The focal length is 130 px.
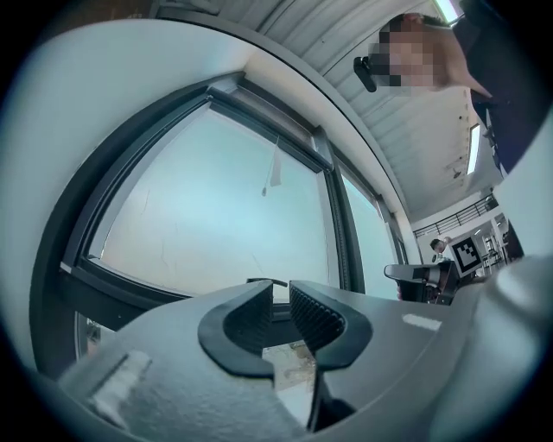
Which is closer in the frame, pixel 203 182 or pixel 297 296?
pixel 297 296

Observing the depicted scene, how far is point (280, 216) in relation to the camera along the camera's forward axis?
0.496 metres

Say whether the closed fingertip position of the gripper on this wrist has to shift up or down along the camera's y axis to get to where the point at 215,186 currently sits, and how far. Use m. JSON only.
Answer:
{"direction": "up", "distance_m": 0.145}

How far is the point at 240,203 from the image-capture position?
16.34 inches

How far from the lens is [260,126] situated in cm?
55.6

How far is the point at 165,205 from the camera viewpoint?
27.8 centimetres

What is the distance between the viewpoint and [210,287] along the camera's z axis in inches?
10.72

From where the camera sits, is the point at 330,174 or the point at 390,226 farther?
the point at 390,226

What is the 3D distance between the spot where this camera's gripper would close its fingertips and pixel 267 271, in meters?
0.294

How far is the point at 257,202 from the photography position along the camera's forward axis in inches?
17.91

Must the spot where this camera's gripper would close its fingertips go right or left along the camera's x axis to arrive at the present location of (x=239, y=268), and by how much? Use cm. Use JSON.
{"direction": "left", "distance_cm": 11.3}

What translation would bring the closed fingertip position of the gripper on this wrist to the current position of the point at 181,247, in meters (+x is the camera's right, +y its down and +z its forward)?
(-0.242, 0.024, 0.162)

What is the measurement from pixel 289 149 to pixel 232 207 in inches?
19.28

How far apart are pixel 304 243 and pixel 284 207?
16.9 centimetres

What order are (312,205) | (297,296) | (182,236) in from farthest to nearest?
(312,205), (182,236), (297,296)

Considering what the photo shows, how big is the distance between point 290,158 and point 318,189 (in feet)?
0.809

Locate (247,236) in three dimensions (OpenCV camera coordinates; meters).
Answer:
(-0.092, 0.062, 0.386)

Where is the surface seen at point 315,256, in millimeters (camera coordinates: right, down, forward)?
(160, 174, 526)

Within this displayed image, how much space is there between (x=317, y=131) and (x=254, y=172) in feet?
3.337

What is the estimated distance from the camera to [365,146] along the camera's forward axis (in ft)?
4.065

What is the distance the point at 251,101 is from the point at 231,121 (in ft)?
1.672

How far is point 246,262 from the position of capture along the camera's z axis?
35.2 cm

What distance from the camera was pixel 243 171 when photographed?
472 mm

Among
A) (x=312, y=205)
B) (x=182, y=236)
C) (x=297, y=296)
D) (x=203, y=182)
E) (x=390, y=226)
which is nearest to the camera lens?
(x=297, y=296)

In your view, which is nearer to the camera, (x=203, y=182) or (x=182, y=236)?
(x=182, y=236)

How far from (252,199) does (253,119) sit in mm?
410

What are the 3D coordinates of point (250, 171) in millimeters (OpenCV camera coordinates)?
(-109, -175, 491)
